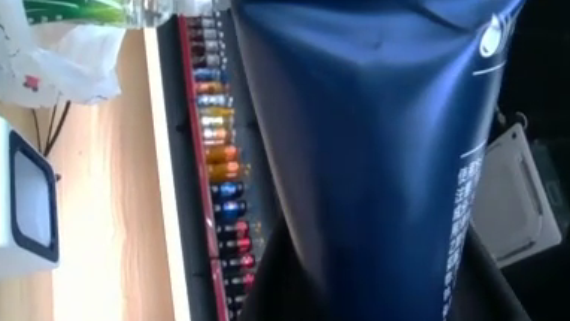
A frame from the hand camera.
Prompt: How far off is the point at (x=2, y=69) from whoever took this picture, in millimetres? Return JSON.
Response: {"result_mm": 510}

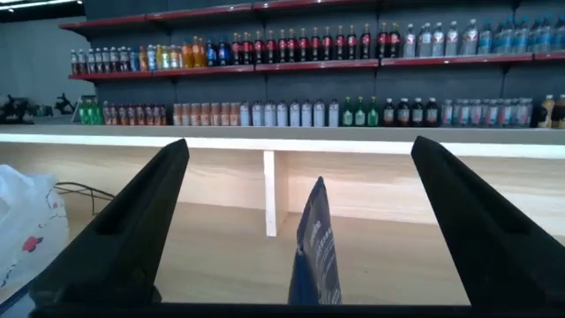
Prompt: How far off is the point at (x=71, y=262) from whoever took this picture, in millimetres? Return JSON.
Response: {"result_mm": 65}

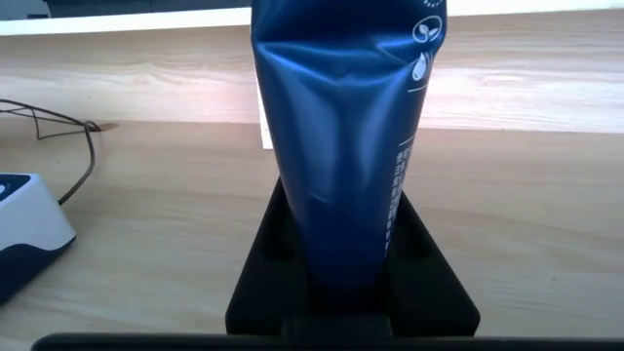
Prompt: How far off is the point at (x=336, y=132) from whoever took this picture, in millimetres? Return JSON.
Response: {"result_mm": 56}

